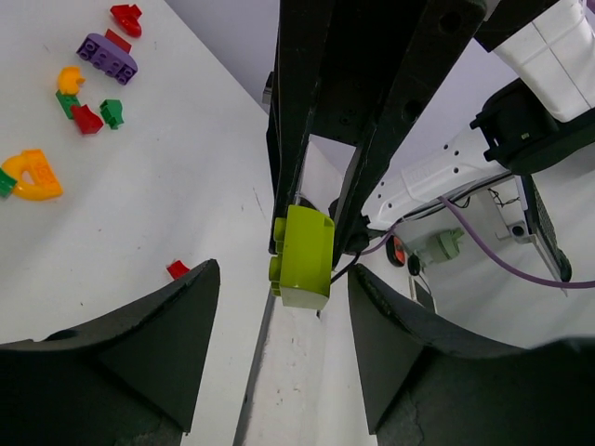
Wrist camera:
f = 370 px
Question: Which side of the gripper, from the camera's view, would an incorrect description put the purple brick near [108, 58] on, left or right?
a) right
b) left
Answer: a

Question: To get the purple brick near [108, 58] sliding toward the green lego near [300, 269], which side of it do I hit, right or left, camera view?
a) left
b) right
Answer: a

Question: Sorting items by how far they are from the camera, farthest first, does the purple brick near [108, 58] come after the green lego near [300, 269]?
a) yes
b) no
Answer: b

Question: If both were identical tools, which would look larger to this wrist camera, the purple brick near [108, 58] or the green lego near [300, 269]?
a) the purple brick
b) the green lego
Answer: b

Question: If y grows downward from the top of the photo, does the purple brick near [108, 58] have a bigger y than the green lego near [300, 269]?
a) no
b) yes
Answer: a

